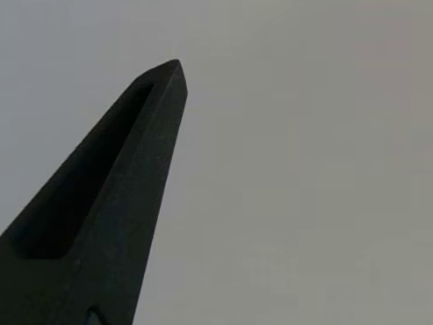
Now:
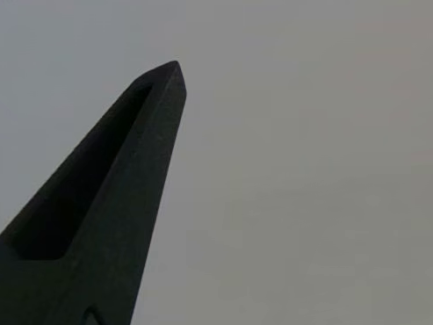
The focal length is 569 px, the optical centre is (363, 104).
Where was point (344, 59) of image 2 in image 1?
[253, 184]
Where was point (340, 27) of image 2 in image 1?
[238, 139]
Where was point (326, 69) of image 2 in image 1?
[238, 202]
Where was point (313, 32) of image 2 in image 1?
[212, 149]
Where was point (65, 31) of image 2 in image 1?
out of view
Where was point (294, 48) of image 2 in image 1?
[200, 176]
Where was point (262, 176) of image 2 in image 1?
out of view
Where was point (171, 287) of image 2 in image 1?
out of view
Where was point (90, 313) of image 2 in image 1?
on the gripper
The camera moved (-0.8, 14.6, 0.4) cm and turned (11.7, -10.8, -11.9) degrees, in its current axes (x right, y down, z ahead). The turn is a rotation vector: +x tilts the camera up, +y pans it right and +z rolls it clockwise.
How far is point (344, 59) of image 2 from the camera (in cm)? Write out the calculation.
Match in image 1: (253, 184)
Lens distortion: small
Without the rotation = (253, 184) rotated by (-11.7, 10.8, 11.9) degrees = (332, 290)
Disparity in y = 290 − 59 = 231 px
Pixels from centre = 290 − 104 = 186 px
Depth = (focal length × move down − pixels from centre × move ahead) ÷ disparity = (569 × 14.6 − 186 × 0.4) ÷ 231 = (8307.4 − 74.4) ÷ 231 = 8233 ÷ 231 = 35.6 cm
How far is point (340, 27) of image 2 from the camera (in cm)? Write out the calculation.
Match in image 1: (238, 139)
Lens distortion: small
Without the rotation = (238, 139) rotated by (-11.7, 10.8, 11.9) degrees = (328, 240)
Disparity in y = 240 − 27 = 213 px
Pixels from centre = 240 − 104 = 136 px
Depth = (focal length × move down − pixels from centre × move ahead) ÷ disparity = (569 × 14.6 − 136 × 0.4) ÷ 213 = (8307.4 − 54.4) ÷ 213 = 8253 ÷ 213 = 38.7 cm
